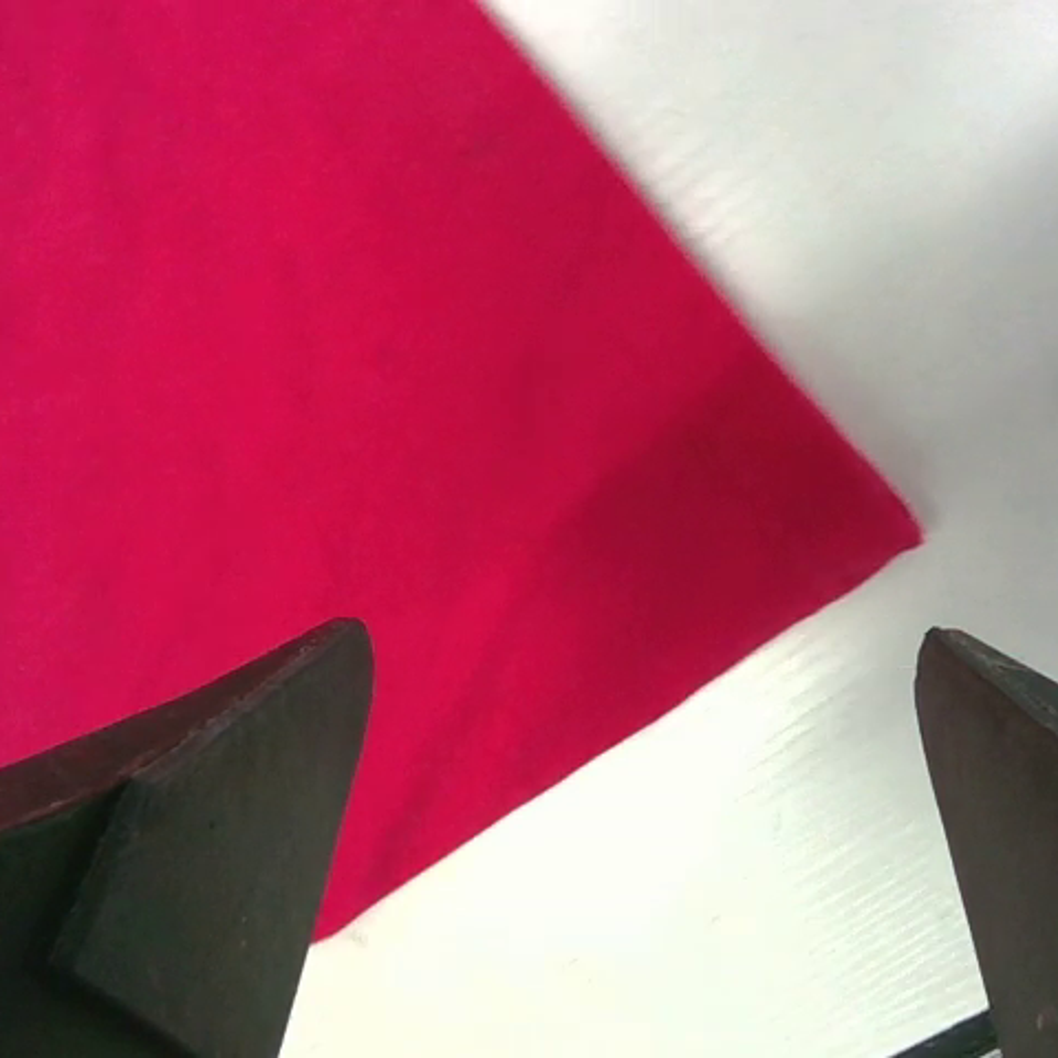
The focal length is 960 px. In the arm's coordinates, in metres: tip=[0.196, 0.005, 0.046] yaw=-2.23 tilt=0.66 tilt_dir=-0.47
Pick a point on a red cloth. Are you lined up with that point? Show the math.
Red cloth: at (243, 351)
Going straight down, the gripper lands at: (679, 564)
Gap right in the image ≈ -0.092 m
Gap up in the image ≈ 0.042 m
Image right, in the arm's axes = (cos(yaw), sin(yaw)) = (cos(-2.23), sin(-2.23)) = (-0.612, -0.790)
Image up, in the arm's axes = (-sin(yaw), cos(yaw)) = (0.790, -0.612)
Move = gap right · image right + gap up · image up = -0.092 · (-0.612, -0.790) + 0.042 · (0.790, -0.612) = (0.089, 0.047) m
New position = tip + move = (0.196, 0.005) + (0.089, 0.047) = (0.285, 0.052) m
Distance to move = √(0.089² + 0.047²) = 0.101 m
Lined up (within 0.02 m)? 0.101 ≥ 0.02, so no
